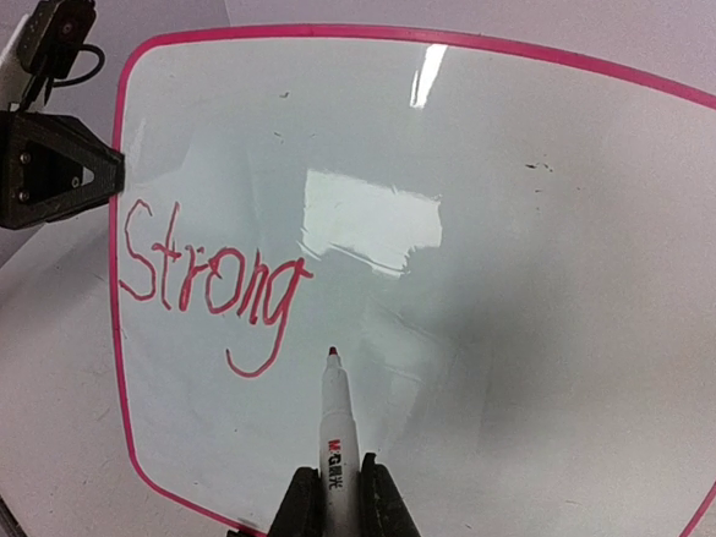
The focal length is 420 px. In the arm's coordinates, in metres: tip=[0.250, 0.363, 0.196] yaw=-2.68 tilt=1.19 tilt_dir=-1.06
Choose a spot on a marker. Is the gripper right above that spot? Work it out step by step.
Marker: at (337, 443)
Spot straight below the gripper: (348, 481)
Gap right in the picture ≈ -0.002 m
Gap up in the picture ≈ 0.009 m
Picture right, in the arm's axes = (cos(yaw), sin(yaw)) = (cos(-2.68), sin(-2.68)) = (-0.895, -0.445)
Picture up, in the arm's axes = (-sin(yaw), cos(yaw)) = (0.445, -0.895)
Move = gap right · picture right + gap up · picture up = -0.002 · (-0.895, -0.445) + 0.009 · (0.445, -0.895) = (0.006, -0.007) m
Target = tip + move = (0.250, 0.363) + (0.006, -0.007) = (0.256, 0.356) m
Length of the move = √(0.006² + (-0.007)²) = 0.009 m
Lined up (within 0.02 m)? 0.009 < 0.02, so yes
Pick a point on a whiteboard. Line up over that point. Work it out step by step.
Whiteboard: at (507, 285)
Spot straight below the gripper: (348, 481)
Gap right in the picture ≈ 0.062 m
Gap up in the picture ≈ 0.078 m
Picture right, in the arm's axes = (cos(yaw), sin(yaw)) = (cos(-2.68), sin(-2.68)) = (-0.895, -0.445)
Picture up, in the arm's axes = (-sin(yaw), cos(yaw)) = (0.445, -0.895)
Move = gap right · picture right + gap up · picture up = 0.062 · (-0.895, -0.445) + 0.078 · (0.445, -0.895) = (-0.021, -0.097) m
Target = tip + move = (0.250, 0.363) + (-0.021, -0.097) = (0.229, 0.266) m
Length of the move = √((-0.021)² + (-0.097)²) = 0.099 m
Already lined up (within 0.02 m)? 0.099 ≥ 0.02, so no
